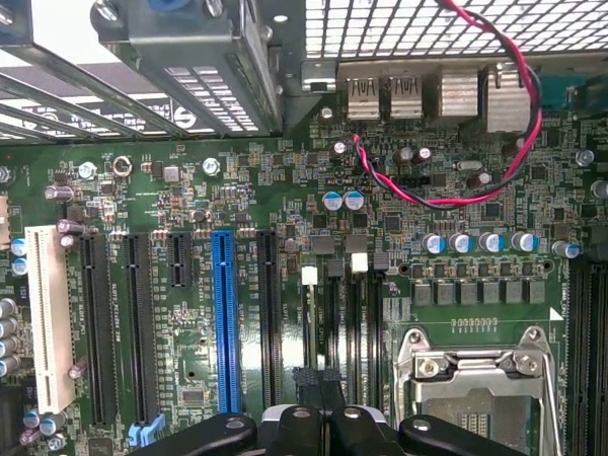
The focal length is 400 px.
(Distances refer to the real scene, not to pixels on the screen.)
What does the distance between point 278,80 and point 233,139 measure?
0.142ft

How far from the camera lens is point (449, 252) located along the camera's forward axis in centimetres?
18.7

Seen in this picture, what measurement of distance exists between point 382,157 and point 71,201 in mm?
148

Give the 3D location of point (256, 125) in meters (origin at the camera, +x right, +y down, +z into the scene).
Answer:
(-0.019, -0.041, 0.160)

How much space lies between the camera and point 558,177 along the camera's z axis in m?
0.185

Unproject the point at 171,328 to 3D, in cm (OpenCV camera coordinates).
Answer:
(-6.4, 4.9, 19.0)

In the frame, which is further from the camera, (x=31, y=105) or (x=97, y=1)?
(x=31, y=105)

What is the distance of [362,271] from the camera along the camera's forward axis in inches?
6.68

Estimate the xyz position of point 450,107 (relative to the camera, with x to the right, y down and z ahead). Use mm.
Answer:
(57, -47, 155)

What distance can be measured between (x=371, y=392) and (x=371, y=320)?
0.035 meters

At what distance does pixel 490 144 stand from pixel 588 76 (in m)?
0.044

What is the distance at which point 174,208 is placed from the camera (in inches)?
7.36

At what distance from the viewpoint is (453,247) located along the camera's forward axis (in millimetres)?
182

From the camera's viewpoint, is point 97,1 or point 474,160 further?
point 474,160

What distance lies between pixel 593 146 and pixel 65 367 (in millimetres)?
267

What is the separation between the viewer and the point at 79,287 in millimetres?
189

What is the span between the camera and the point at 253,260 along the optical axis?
18.8 centimetres

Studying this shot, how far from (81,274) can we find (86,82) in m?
0.109

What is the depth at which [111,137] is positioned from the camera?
18.1 cm

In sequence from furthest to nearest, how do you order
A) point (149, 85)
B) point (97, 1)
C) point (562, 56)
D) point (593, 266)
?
point (593, 266) > point (562, 56) > point (149, 85) > point (97, 1)

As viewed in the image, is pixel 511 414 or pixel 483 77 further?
pixel 511 414

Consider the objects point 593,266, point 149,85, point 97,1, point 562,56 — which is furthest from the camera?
point 593,266

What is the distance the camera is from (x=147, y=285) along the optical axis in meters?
0.188
